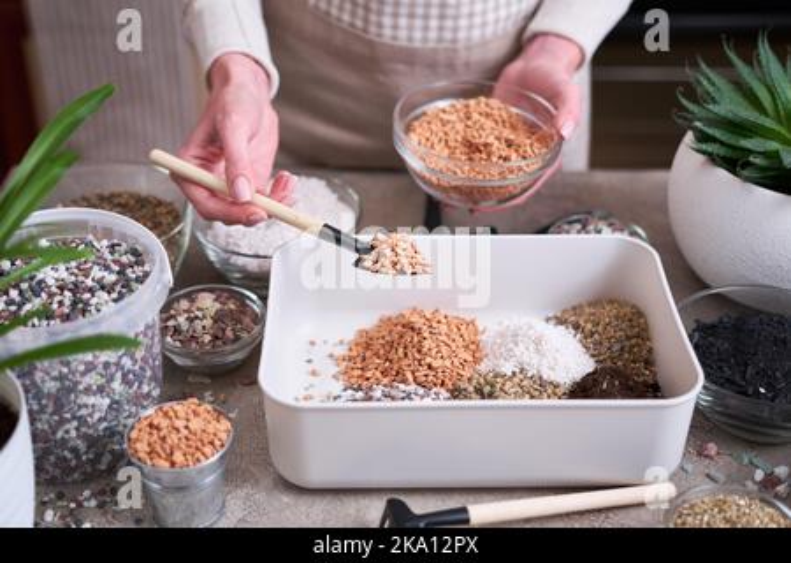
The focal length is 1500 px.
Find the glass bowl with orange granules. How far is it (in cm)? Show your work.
Pixel: (475, 141)
Edges: (394, 131), (559, 153)
Size in pixels = sqrt((559 - 394)^2 + (153 - 131)^2) = 166 px
True size ≈ 13.5 cm
Distance from the camera = focal length * true size / size in pixels = 1500 * 13.5 / 166 = 122.0 cm
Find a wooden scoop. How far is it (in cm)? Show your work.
Pixel: (262, 203)
Edges: (150, 153), (370, 252)
Size in pixels = sqrt((370 - 150)^2 + (252 - 153)^2) = 241 px
True size ≈ 17.4 cm
Distance from the camera = focal length * true size / size in pixels = 1500 * 17.4 / 241 = 108.3 cm
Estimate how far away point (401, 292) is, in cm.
113.7
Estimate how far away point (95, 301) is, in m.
0.99
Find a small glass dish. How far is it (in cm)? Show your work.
Pixel: (257, 263)
Edges: (213, 264), (359, 203)
Size in pixels = sqrt((359 - 213)^2 + (264 - 203)^2) = 158 px
True size ≈ 12.2 cm
Distance from the camera = focal length * true size / size in pixels = 1500 * 12.2 / 158 = 115.8 cm
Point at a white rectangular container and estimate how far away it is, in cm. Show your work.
Pixel: (473, 423)
Edges: (259, 373), (698, 370)
Size in pixels = sqrt((698 - 259)^2 + (373 - 370)^2) = 439 px
True size ≈ 29.2 cm
Distance from the camera = focal length * true size / size in pixels = 1500 * 29.2 / 439 = 99.8 cm
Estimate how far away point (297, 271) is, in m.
1.12
